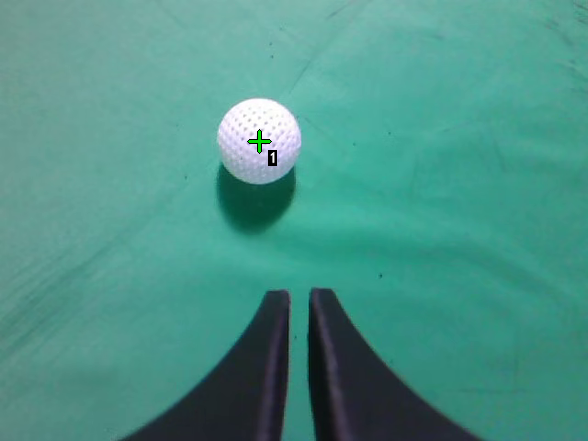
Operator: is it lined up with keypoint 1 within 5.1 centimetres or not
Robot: Yes.
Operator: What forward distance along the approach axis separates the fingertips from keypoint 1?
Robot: 8.7 centimetres.
